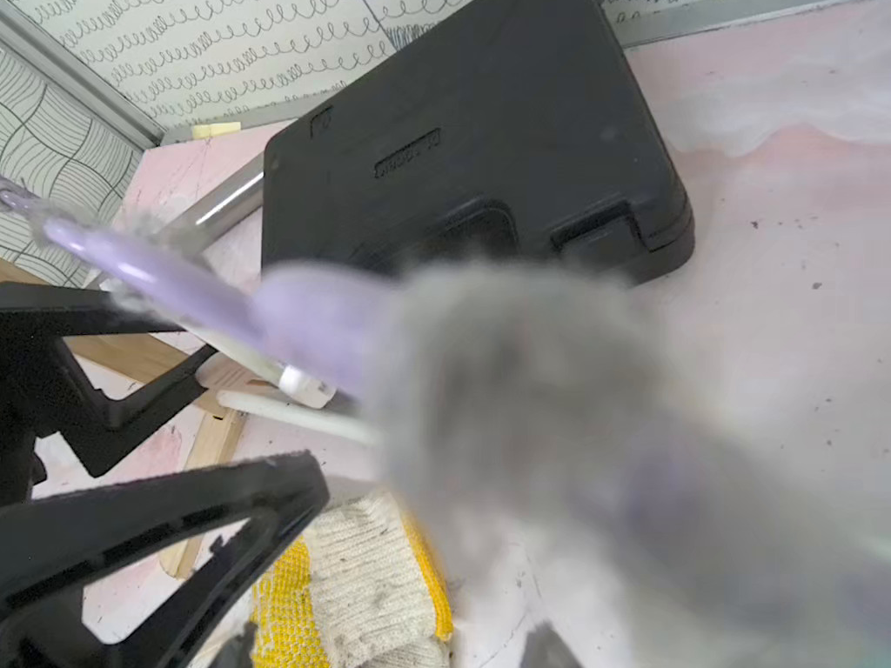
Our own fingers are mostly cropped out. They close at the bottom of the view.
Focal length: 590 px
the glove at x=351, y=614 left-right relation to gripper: left
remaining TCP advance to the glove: 13.8 cm
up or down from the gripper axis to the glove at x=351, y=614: down
